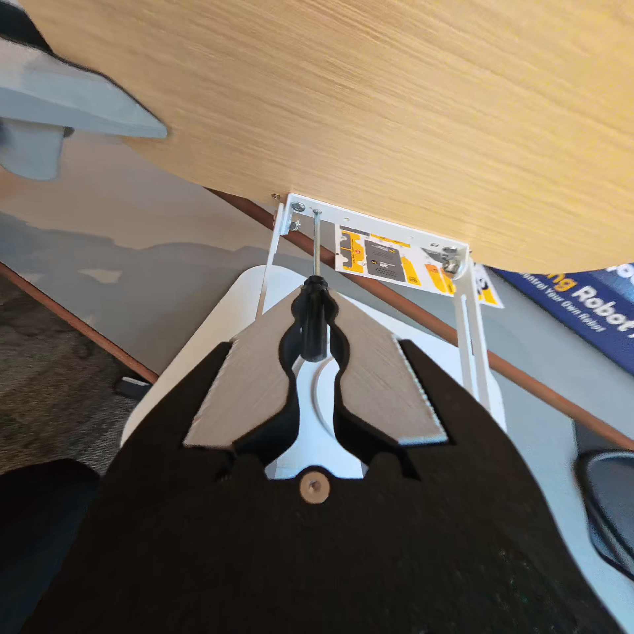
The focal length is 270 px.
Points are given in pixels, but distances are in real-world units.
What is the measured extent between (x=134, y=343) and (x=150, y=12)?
0.487ft

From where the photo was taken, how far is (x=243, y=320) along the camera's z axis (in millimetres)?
187

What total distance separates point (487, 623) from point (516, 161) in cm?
15.5

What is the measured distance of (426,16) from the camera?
0.254 ft

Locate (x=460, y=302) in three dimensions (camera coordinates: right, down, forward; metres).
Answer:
(0.109, -0.011, 0.201)

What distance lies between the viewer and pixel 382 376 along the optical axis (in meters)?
0.082

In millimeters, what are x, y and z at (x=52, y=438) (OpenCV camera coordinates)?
(-636, 293, 640)

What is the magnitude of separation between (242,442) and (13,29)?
18.9 cm

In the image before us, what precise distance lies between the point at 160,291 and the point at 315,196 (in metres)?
0.124

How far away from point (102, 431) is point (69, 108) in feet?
2.661

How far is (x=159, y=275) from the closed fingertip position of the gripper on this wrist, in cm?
12.0

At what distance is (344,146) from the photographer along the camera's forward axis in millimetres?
129

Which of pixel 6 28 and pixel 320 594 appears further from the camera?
pixel 6 28

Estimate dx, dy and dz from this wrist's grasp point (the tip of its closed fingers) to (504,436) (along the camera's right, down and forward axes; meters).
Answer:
(0.047, 0.044, -0.087)

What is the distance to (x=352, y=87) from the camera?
0.101 m

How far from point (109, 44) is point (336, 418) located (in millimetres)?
157

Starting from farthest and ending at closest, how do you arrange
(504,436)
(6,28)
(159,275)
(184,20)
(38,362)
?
(38,362), (159,275), (6,28), (184,20), (504,436)

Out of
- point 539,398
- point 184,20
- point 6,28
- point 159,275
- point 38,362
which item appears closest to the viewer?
point 184,20

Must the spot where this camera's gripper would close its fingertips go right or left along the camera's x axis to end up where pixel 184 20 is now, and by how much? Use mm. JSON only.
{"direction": "left", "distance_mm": 44}

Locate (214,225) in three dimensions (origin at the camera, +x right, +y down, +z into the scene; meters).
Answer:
(-0.091, -0.082, 0.236)

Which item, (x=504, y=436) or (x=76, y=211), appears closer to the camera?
(x=504, y=436)

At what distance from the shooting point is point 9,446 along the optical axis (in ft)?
2.003

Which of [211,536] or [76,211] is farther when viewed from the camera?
[76,211]

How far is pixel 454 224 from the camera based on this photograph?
0.581ft

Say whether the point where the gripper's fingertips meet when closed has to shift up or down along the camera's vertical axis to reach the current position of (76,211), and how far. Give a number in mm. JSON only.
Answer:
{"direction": "up", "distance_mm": 66}

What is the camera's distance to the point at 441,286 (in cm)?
27.9

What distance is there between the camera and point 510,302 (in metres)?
0.300
